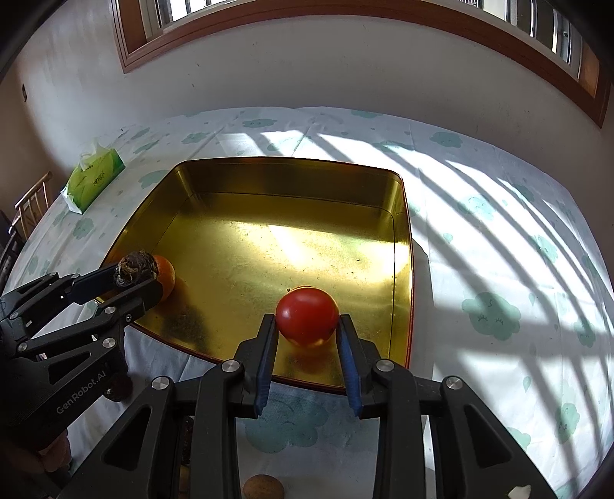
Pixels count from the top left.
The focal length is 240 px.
> Which has the larger distance to the camera, pixel [322, 74] or the red tomato at [307, 311]?
pixel [322, 74]
> What distance is pixel [464, 180] from the camera at?
roughly 26 cm
> From where this photo was taken, how far away is pixel [417, 374]?
roughly 14 cm
> Give an estimate of the distance between pixel [322, 74] and the red tomato at [307, 311].
roughly 57 cm
> So how far away from us is pixel [468, 209] in this picture?
roughly 23 cm
> How far is pixel [138, 295] from me, looking through this camera?
roughly 12 cm
> Let me check the distance from pixel [138, 295] to pixel [468, 209].
roughly 33 cm
> Guess how far pixel [372, 293] is from the lens.
roughly 18 cm
